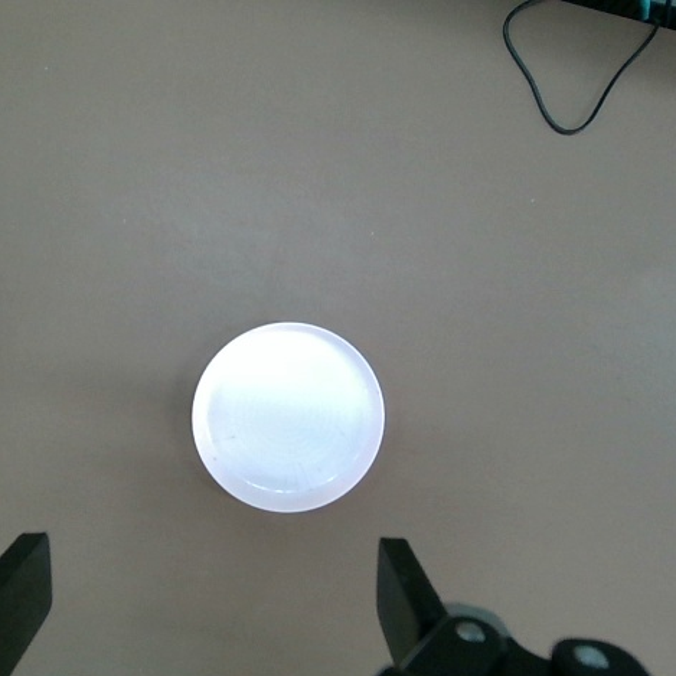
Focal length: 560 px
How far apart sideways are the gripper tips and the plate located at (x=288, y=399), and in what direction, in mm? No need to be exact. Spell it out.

forty-seven millimetres right

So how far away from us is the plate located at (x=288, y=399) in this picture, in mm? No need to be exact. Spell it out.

five hundred forty-three millimetres

